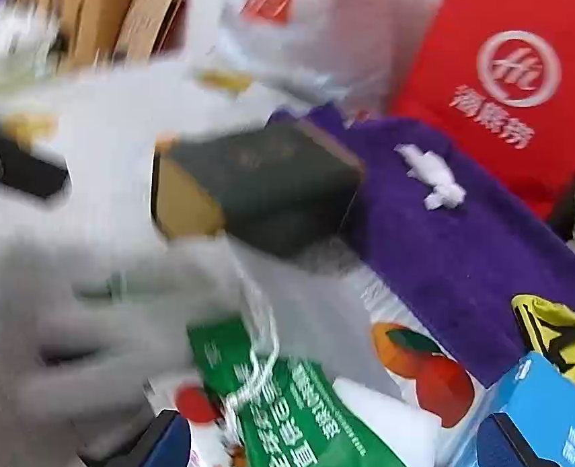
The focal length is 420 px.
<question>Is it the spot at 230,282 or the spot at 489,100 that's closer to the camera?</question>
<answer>The spot at 230,282 is closer.</answer>
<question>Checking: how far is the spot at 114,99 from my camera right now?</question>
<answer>About 15.6 in from the camera.</answer>
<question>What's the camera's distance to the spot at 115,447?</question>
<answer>5.9 in from the camera.</answer>
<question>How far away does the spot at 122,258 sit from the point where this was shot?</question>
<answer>Close to 9.7 in.</answer>
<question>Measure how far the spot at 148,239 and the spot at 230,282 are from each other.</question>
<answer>That's roughly 3.7 in.</answer>
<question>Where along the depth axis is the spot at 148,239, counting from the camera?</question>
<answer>Close to 10.4 in.</answer>
